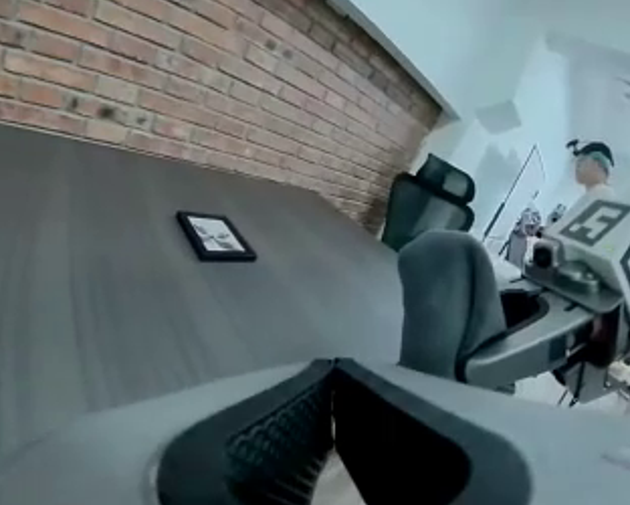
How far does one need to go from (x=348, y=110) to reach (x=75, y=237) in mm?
1105

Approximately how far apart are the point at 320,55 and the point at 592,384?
3.797 feet

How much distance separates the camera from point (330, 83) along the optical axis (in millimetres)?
1068

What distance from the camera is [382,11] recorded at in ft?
2.756

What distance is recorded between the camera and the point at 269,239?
72.3cm

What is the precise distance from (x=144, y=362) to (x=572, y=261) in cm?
43.0

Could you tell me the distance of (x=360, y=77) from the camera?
3.714 feet

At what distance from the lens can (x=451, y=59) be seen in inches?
46.53

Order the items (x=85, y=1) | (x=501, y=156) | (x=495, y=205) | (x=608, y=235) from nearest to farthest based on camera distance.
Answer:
(x=608, y=235) < (x=85, y=1) < (x=501, y=156) < (x=495, y=205)

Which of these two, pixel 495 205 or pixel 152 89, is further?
pixel 495 205

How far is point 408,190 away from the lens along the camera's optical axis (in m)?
1.458

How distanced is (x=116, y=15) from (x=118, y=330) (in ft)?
2.515

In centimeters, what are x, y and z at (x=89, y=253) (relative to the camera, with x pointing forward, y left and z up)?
(40.1, 33.0, -0.9)

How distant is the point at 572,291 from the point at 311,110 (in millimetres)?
1092

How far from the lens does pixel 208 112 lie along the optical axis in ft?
2.863

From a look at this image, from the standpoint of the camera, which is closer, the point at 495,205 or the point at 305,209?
the point at 305,209

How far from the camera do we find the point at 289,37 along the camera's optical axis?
2.840ft

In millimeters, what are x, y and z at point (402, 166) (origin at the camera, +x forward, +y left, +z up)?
(1670, -507, 493)

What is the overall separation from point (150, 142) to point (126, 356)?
73.2 cm

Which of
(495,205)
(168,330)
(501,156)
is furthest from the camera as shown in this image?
(495,205)

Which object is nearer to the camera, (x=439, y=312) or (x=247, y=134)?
(x=439, y=312)

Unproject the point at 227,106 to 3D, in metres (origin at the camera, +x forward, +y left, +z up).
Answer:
(0.896, 0.288, 0.462)

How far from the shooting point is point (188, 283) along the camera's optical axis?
1.512 feet
